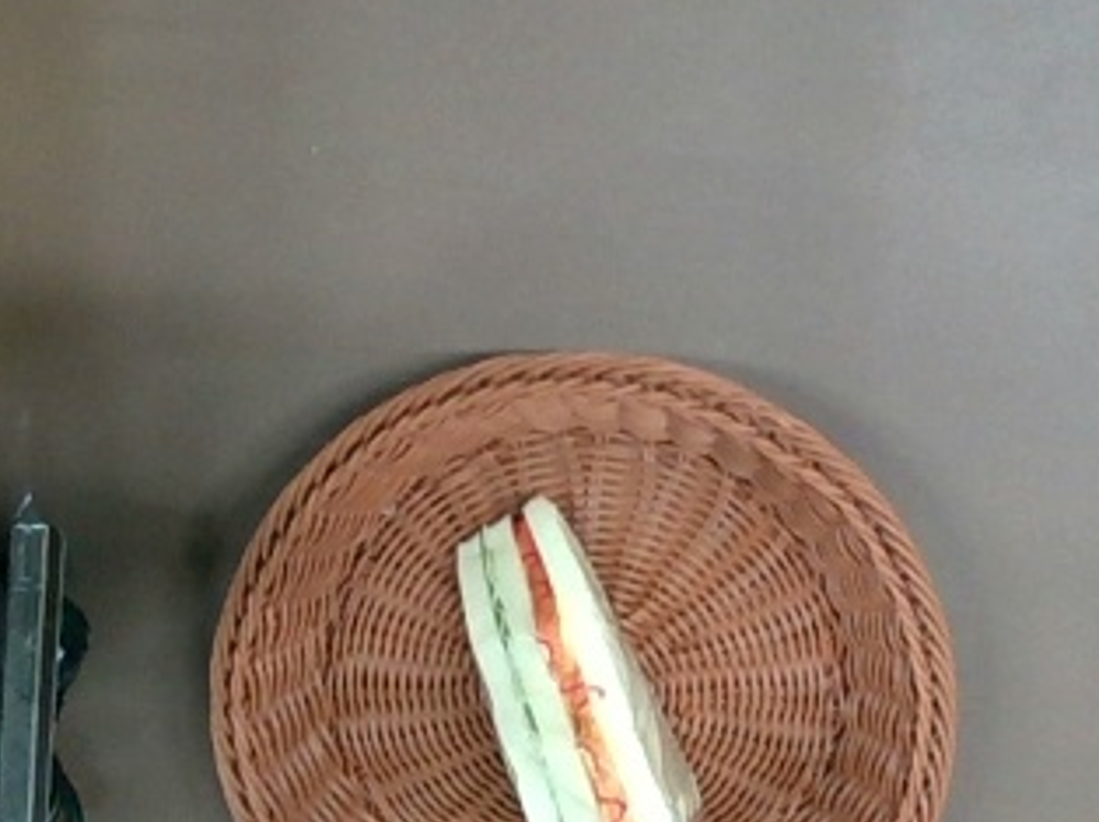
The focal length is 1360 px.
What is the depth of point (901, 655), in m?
0.530
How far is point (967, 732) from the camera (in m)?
0.589
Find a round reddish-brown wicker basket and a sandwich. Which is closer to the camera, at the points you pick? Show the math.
Round reddish-brown wicker basket: pixel (768, 578), depth ~ 56.1 cm
Sandwich: pixel (610, 795), depth ~ 47.3 cm
Compare the depths: 47.3 < 56.1
Answer: sandwich
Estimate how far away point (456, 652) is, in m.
0.569
